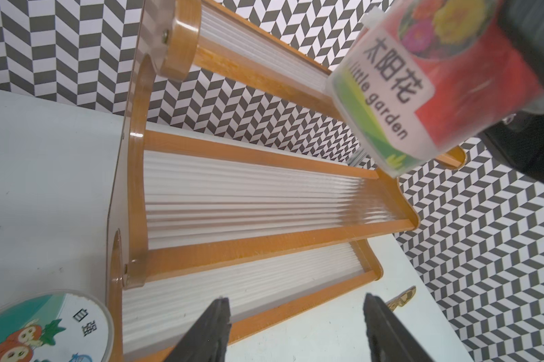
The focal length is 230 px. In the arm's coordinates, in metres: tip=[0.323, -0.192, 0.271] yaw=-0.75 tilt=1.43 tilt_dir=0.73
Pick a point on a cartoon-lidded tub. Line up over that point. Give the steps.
Cartoon-lidded tub: at (33, 331)
Where the gripper would land: below the picture
Error right in the picture: about -0.105 m
Error up in the picture: about 0.021 m
Picture right, in the arm's axes = (cos(yaw), sin(yaw)) = (cos(-0.75), sin(-0.75)) = (0.732, -0.682)
Picture up, in the arm's axes = (-sin(yaw), cos(yaw)) = (0.682, 0.732)
Move = error right * picture right + error up * picture up = -0.105 * (0.732, -0.682) + 0.021 * (0.682, 0.732) = (-0.063, 0.087) m
Goal = tip + move = (0.323, -0.192) + (-0.063, 0.087) = (0.260, -0.105) m
Length of the move = sqrt((-0.063)^2 + 0.087^2) = 0.107 m
Lined up already (within 0.02 m)? 0.107 >= 0.02, so no
